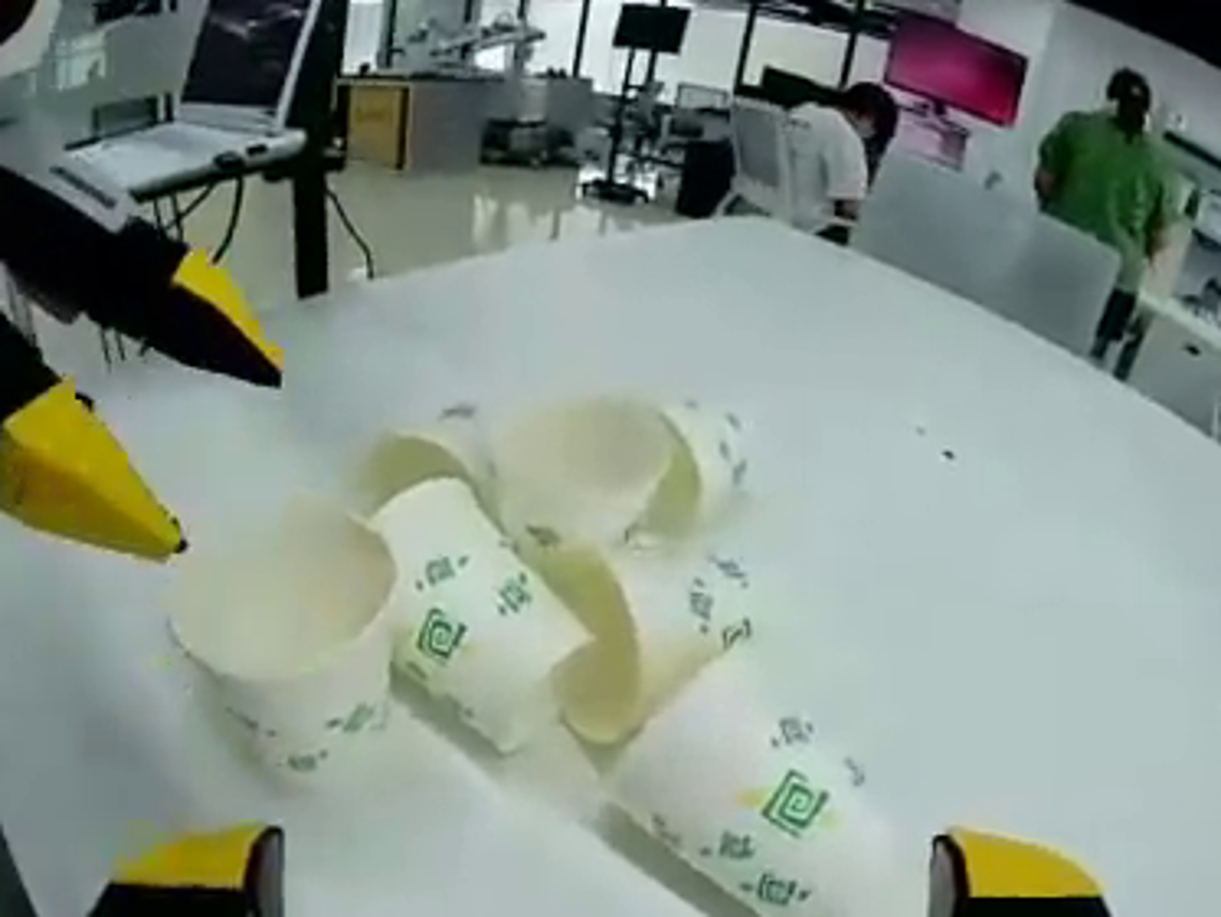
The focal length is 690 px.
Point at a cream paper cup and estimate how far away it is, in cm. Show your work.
Location: (581, 466)
Edges: (498, 483), (670, 465)
Span in pixels = sqrt((670 - 498)^2 + (483 - 465)^2) = 173 px
Actual span: about 6.9 cm
Depth = focal length * actual span / span in pixels = 690 * 6.9 / 173 = 27.5 cm
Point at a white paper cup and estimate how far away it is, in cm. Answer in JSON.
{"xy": [725, 777], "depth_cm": 18.8}
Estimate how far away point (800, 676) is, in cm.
29.3
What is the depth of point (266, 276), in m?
2.447
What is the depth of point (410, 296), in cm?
58.5
